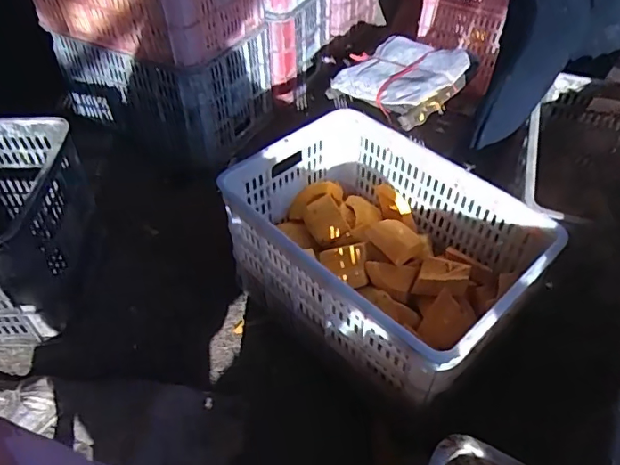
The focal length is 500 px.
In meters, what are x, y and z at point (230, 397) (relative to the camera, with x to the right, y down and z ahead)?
(-0.147, 0.305, 0.930)

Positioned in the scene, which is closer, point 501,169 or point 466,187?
point 466,187

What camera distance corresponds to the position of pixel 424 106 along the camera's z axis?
1145 millimetres

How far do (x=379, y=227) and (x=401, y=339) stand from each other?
350 mm

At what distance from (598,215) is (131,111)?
4.489 feet

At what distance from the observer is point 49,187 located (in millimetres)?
1169

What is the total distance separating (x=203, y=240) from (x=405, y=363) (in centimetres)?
69.7

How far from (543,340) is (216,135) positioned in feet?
3.200

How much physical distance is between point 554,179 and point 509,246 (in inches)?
25.47

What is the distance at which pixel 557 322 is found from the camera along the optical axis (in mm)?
1024

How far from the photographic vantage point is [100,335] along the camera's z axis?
1.296 meters

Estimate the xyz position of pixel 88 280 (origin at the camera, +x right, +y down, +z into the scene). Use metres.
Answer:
(-0.563, 0.121, 1.281)

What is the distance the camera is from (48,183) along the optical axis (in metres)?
1.168

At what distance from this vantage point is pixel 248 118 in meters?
1.609

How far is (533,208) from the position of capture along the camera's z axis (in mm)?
879

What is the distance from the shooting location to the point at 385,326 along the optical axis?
723mm

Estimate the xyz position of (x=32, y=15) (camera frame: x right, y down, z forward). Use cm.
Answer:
(-73.1, -57.1, 132.7)

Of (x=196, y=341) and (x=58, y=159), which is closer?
(x=58, y=159)

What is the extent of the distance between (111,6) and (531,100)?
1.037m

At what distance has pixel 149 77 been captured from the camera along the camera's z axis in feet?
4.250

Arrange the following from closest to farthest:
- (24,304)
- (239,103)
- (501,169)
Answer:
(24,304)
(501,169)
(239,103)

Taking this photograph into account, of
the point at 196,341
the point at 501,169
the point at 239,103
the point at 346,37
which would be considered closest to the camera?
the point at 501,169
